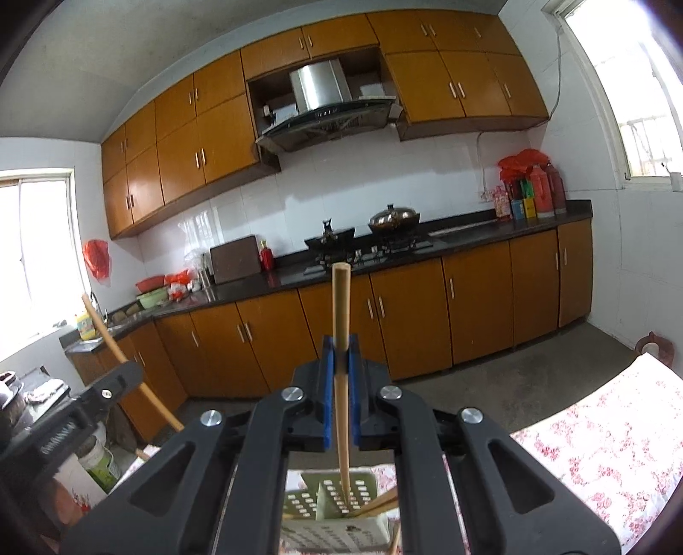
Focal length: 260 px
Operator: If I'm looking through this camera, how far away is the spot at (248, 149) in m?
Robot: roughly 1.39 meters
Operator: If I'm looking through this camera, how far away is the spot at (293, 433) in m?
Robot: roughly 0.07 meters
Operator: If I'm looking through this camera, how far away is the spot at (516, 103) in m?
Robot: roughly 1.15 meters
